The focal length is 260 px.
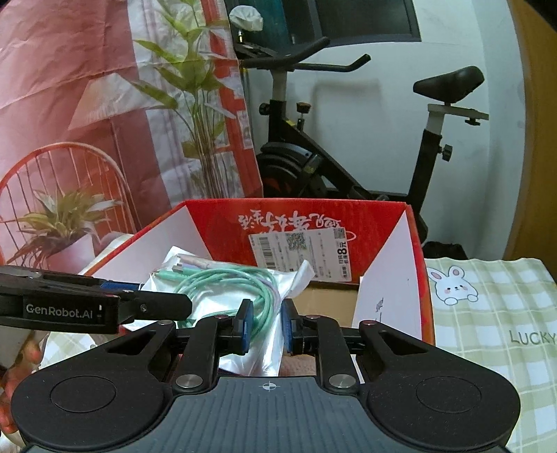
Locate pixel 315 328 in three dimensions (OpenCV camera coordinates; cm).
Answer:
(1.8, 3.2, 9.3)

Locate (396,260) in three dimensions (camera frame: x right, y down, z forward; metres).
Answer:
(0.120, 0.016, 0.220)

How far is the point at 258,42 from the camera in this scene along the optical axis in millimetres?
1134

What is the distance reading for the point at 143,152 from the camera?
63.1 centimetres

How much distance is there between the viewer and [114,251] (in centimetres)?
26.4

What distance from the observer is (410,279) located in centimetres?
17.0

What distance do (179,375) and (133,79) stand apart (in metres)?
0.75

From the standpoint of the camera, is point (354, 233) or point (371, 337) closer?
point (371, 337)

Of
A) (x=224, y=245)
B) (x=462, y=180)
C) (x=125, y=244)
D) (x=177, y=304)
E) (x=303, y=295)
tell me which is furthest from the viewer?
(x=462, y=180)

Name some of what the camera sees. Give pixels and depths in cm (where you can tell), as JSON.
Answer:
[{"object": "box", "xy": [390, 265], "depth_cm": 23.0}, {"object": "green cables", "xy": [222, 279]}, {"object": "printed plant backdrop", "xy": [104, 122], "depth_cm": 51.5}]

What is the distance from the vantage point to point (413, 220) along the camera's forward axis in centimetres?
22.5

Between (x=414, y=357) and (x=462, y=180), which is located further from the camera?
(x=462, y=180)

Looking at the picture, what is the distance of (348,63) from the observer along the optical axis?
34.91 inches

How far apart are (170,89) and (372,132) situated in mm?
821

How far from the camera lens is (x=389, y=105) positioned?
0.88m

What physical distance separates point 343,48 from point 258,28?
52.1cm

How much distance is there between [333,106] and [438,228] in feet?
2.40

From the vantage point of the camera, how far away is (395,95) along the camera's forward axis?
84.4cm
